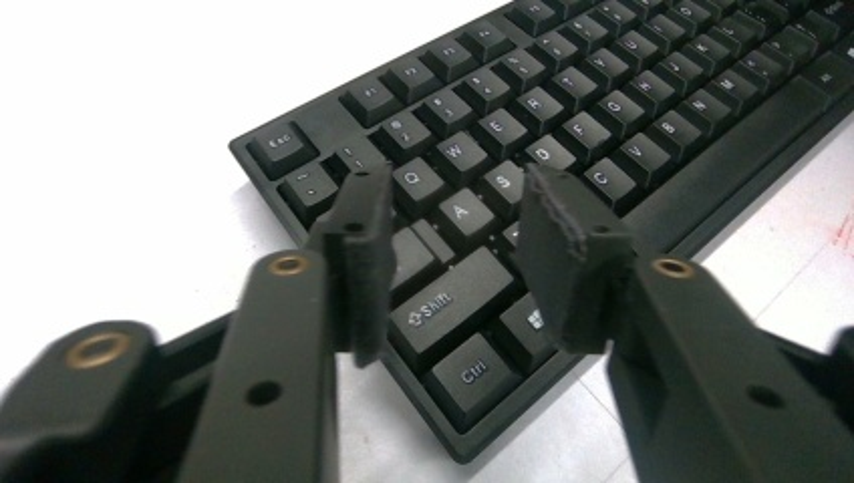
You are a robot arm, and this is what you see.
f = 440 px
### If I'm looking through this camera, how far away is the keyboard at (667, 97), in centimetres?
16.4 centimetres

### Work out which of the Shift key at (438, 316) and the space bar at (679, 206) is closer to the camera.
the Shift key

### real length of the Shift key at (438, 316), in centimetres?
3.8 centimetres

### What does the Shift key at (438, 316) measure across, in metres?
0.018 metres

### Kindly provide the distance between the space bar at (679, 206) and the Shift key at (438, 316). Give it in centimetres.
8.9 centimetres

